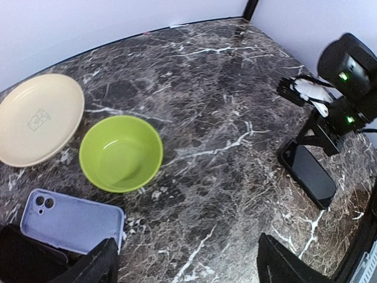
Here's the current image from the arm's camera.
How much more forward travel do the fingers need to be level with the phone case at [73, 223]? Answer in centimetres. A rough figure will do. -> 11cm
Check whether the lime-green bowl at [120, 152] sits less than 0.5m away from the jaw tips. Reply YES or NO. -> YES
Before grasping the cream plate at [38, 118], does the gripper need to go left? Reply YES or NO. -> YES
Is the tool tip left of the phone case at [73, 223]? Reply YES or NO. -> NO
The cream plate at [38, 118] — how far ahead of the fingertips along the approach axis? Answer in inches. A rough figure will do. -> 9in
